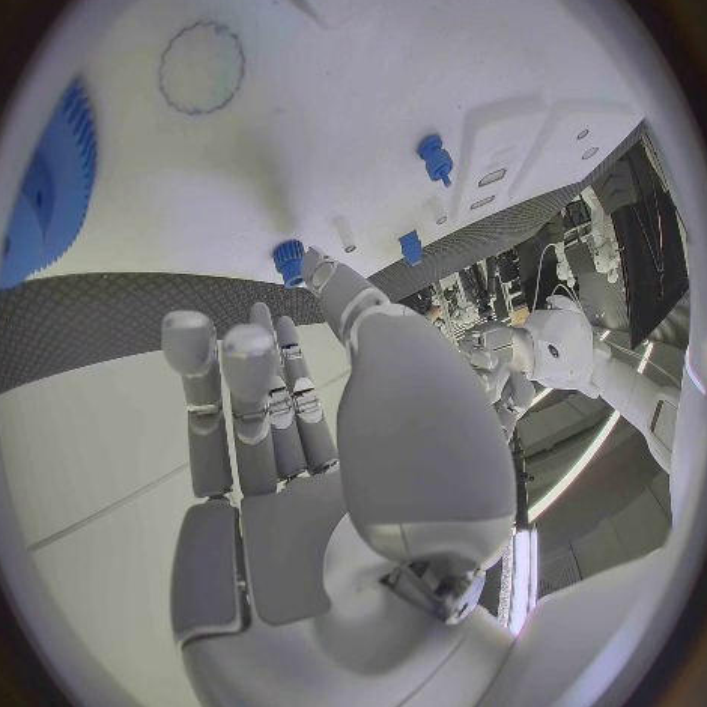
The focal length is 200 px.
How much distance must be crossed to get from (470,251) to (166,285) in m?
0.481

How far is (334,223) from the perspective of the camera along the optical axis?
12.5 centimetres

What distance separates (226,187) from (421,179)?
111 millimetres

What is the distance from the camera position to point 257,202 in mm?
79

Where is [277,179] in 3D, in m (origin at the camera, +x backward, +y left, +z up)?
(-0.072, 0.032, 0.060)

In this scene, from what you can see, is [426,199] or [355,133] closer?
[355,133]

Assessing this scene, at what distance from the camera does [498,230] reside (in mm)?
287

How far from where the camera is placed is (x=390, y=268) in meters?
0.280

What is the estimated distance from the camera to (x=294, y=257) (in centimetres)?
12.0

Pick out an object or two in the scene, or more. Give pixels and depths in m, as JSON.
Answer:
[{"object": "small blue peg", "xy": [289, 260], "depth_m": 0.120}]

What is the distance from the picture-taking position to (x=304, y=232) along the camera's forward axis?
0.119 metres

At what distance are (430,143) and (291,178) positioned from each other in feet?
0.231

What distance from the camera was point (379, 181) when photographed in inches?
3.95

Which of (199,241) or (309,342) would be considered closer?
(199,241)

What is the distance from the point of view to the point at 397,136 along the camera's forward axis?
72mm

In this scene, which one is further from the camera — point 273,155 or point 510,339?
point 510,339

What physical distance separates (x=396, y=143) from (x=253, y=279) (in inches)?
4.92

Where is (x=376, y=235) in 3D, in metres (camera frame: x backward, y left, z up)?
(-0.164, -0.020, 0.081)
